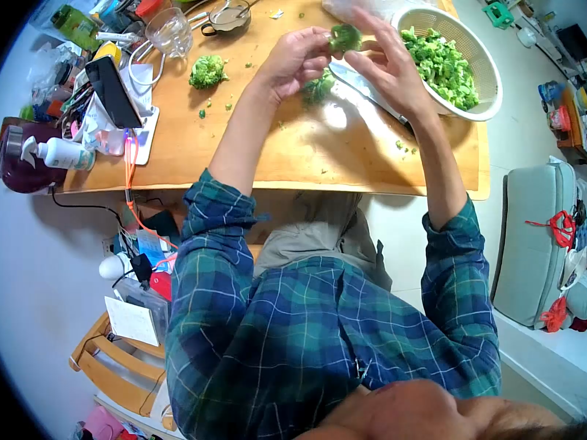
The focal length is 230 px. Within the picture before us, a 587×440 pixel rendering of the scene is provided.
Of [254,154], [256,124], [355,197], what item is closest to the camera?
[256,124]

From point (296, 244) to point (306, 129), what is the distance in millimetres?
249

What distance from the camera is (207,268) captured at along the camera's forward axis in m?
0.27

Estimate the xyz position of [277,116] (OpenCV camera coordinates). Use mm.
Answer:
(-28, -164, 333)

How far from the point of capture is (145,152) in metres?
0.33

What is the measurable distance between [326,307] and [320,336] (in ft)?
0.21

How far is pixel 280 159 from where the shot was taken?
343 millimetres

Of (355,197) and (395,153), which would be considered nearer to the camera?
(395,153)

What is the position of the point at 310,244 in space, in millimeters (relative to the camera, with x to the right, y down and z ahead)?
(38, 54, 496)

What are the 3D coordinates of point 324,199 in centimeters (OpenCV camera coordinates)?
(6.6, -4.4, 48.4)

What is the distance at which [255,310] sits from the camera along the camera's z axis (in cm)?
27.3

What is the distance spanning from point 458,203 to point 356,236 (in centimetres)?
29.9

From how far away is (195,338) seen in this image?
20.4 cm

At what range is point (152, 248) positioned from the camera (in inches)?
24.68

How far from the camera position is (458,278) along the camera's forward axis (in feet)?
0.82

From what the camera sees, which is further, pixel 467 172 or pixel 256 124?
pixel 467 172

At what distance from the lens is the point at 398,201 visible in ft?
3.50

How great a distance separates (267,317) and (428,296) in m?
0.26

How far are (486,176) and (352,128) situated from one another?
310mm

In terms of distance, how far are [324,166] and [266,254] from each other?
0.28 meters

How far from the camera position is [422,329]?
260 mm

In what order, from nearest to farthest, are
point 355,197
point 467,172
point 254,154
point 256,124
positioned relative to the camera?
point 256,124, point 254,154, point 467,172, point 355,197

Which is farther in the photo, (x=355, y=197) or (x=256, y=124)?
(x=355, y=197)
